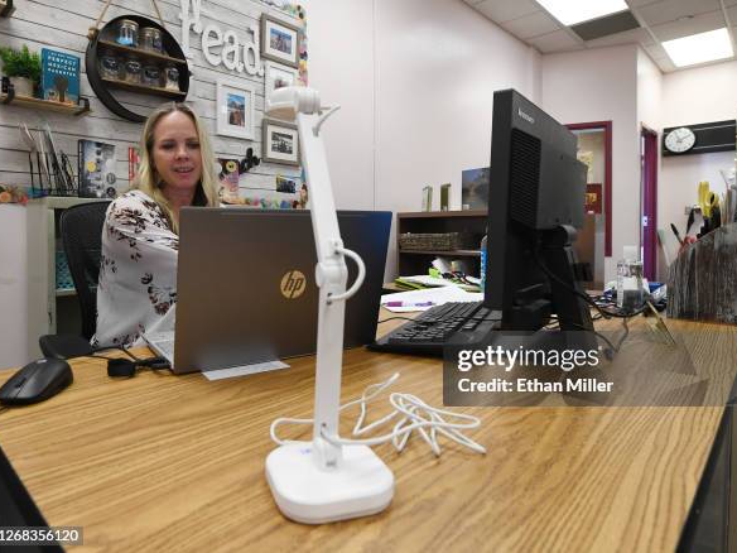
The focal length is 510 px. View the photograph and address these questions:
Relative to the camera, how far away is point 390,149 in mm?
3350

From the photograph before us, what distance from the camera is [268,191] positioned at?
2619mm

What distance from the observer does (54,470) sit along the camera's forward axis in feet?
1.61

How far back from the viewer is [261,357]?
86 cm

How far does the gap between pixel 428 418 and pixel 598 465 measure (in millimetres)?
192

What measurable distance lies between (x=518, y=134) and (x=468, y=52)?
374cm

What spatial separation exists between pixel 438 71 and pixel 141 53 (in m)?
2.29

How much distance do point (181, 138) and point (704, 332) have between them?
1561 mm

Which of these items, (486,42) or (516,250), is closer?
(516,250)

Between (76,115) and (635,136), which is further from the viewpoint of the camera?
(635,136)

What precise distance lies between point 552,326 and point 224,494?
1.97 ft

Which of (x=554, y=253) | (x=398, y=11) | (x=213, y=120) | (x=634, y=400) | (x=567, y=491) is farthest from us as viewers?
(x=398, y=11)

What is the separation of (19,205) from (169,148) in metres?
0.60

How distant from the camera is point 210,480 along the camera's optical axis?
470 mm

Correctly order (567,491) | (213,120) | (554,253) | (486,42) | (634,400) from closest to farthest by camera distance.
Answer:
(567,491), (634,400), (554,253), (213,120), (486,42)

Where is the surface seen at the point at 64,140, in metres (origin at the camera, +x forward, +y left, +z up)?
(1.91, 1.14, 0.51)

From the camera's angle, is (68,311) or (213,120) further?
(213,120)

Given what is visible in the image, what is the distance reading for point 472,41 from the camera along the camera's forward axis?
409 cm

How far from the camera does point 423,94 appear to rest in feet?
11.8

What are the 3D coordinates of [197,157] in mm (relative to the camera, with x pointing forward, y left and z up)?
(1687, 567, 396)

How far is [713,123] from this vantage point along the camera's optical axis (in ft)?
17.7

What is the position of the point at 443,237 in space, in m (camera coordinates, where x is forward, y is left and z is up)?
(2.97, -0.44, 0.23)

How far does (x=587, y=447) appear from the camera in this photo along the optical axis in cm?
54
